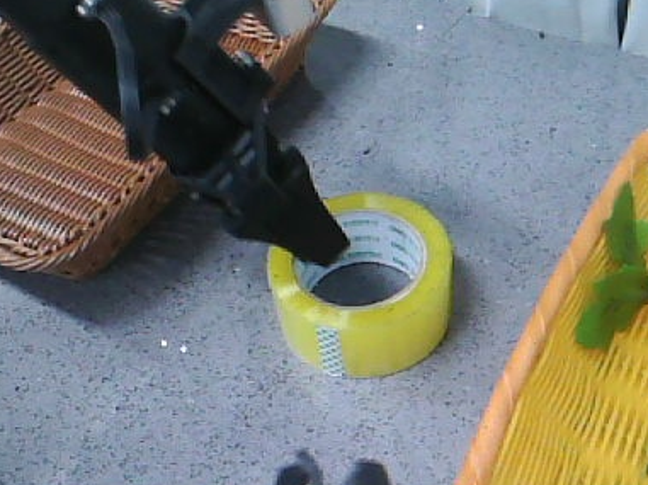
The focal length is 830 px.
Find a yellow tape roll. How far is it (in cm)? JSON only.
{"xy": [354, 341], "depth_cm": 47.1}
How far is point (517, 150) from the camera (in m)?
0.604
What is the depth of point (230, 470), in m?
0.469
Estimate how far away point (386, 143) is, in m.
0.625
